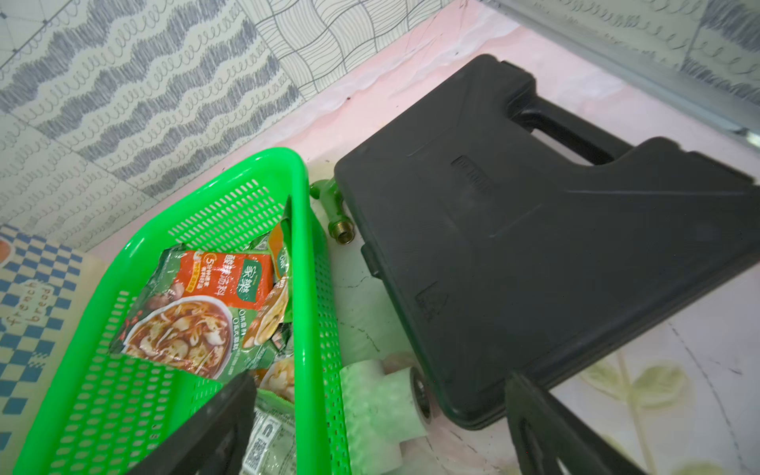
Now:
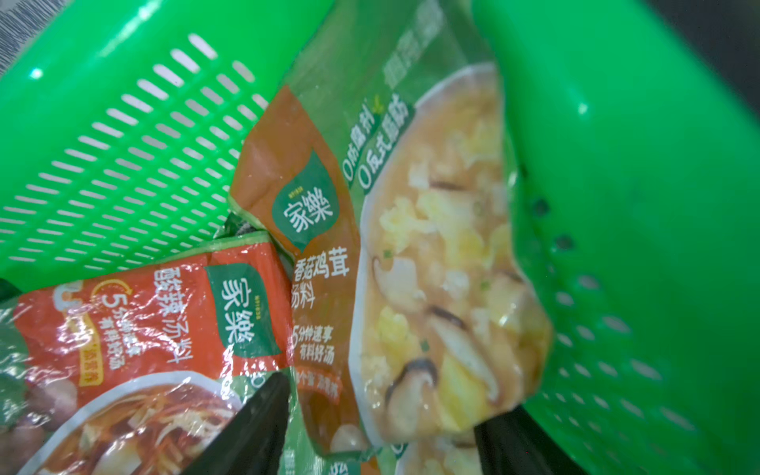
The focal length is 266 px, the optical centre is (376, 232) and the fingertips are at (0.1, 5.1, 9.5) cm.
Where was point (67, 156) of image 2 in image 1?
[209, 207]
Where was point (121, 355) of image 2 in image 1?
[202, 284]
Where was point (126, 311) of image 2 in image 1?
[211, 266]
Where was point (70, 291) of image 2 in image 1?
[199, 253]
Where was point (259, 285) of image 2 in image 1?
[259, 271]
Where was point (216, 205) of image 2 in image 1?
[248, 236]
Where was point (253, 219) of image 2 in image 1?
[268, 245]
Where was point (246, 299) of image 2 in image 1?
[252, 275]
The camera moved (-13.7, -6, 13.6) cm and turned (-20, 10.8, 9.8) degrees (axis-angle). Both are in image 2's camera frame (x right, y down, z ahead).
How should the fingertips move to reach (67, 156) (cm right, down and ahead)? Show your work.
Same point in image 1: (209, 207)
Lens distortion: small, but non-square pixels can throw off triangulation
Depth ≈ 9.2 cm
Right of the camera ≈ -10.7 cm
Down from the camera ≈ -2.4 cm
From the fingertips = (right, down, depth) - fingertips = (-10.7, -2.4, 9.2) - (0.1, 5.1, 9.5) = (-10.8, -7.5, -0.3) cm
Between the fingers? no
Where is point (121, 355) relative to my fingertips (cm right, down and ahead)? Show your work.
Same point in image 1: (202, 284)
Lens distortion: small
Without the rotation = (202, 284) rotated by (20, -10.8, -9.8) degrees = (132, 228)
Shift in y = 228 - 355 = -127 px
Pixels from centre = 228 - 232 = -4 px
Depth = (focal length * move down - pixels from centre * move ahead) / shift = (266 * (-6) - (-4) * 13.6) / (-127) = (-1596 - (-54.4)) / (-127) = -1541.6 / (-127) = 12.1 cm
Right of the camera ≈ -11.6 cm
Down from the camera ≈ 5.3 cm
From the fingertips = (right, down, depth) - fingertips = (-11.6, 5.3, 12.1) - (0.1, 5.1, 9.5) = (-11.7, 0.2, 2.6) cm
Between the fingers? no
